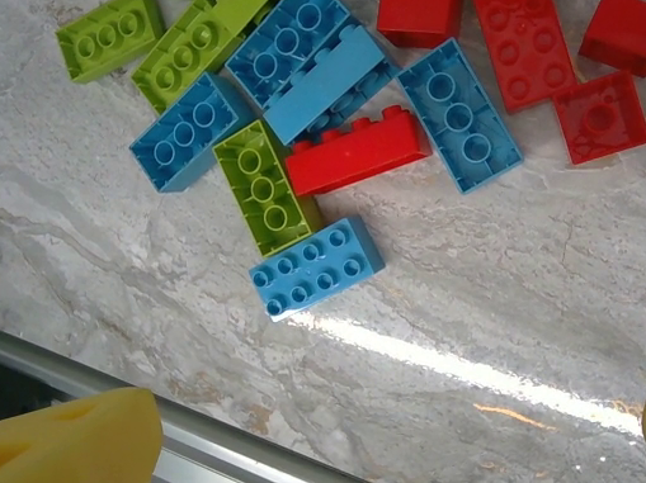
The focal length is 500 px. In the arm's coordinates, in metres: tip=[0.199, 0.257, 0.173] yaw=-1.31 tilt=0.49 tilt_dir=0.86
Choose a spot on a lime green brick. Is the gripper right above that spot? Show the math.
Lime green brick: at (117, 32)
Where the gripper would land: (492, 277)
Error right in the image ≈ -0.207 m
Error up in the image ≈ 0.137 m
Image right, in the arm's axes = (cos(yaw), sin(yaw)) = (cos(-1.31), sin(-1.31)) = (0.258, -0.966)
Image up, in the arm's axes = (-sin(yaw), cos(yaw)) = (0.966, 0.258)
Move = error right × image right + error up × image up = -0.207 × (0.258, -0.966) + 0.137 × (0.966, 0.258) = (0.079, 0.235) m
Target = tip + move = (0.199, 0.257) + (0.079, 0.235) = (0.278, 0.492) m
Distance to move = √(0.079² + 0.235²) = 0.248 m
Lined up (within 0.02 m)? 0.248 ≥ 0.02, so no
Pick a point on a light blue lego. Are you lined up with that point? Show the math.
Light blue lego: at (463, 124)
Where the gripper would land: (492, 277)
Error right in the image ≈ -0.010 m
Error up in the image ≈ 0.073 m
Image right, in the arm's axes = (cos(yaw), sin(yaw)) = (cos(-1.31), sin(-1.31)) = (0.258, -0.966)
Image up, in the arm's axes = (-sin(yaw), cos(yaw)) = (0.966, 0.258)
Move = error right × image right + error up × image up = -0.010 × (0.258, -0.966) + 0.073 × (0.966, 0.258) = (0.068, 0.028) m
Target = tip + move = (0.199, 0.257) + (0.068, 0.028) = (0.267, 0.285) m
Distance to move = √(0.068² + 0.028²) = 0.074 m
Lined up (within 0.02 m)? 0.074 ≥ 0.02, so no
